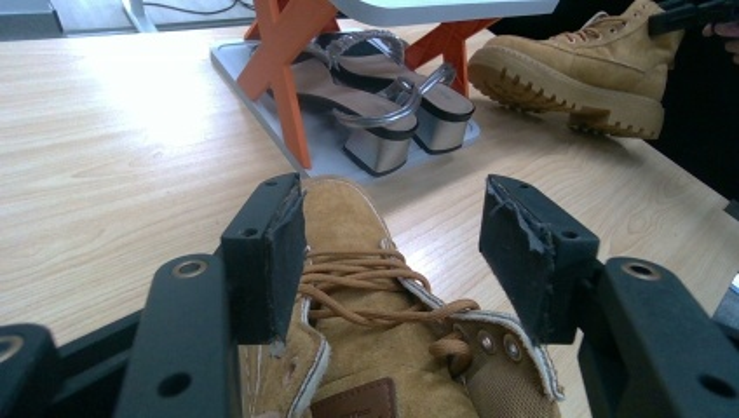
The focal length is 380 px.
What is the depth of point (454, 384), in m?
0.153
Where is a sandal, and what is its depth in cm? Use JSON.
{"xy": [365, 53], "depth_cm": 49.2}
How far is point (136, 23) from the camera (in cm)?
145.7
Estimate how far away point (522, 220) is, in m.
0.089
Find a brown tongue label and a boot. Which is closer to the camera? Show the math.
Brown tongue label: at (365, 401), depth ≈ 14.6 cm
Boot: at (588, 74), depth ≈ 46.3 cm
Compare the depths: 14.6 < 46.3
Answer: brown tongue label
